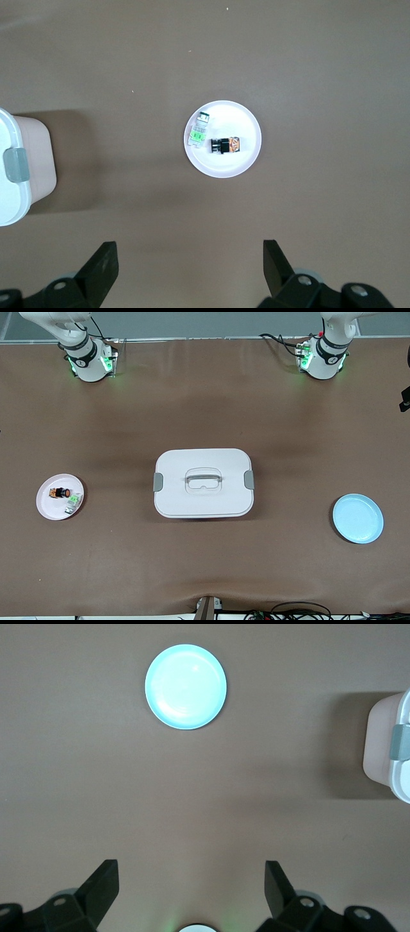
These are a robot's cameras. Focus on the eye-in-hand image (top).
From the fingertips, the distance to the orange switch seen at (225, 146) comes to 434 millimeters.
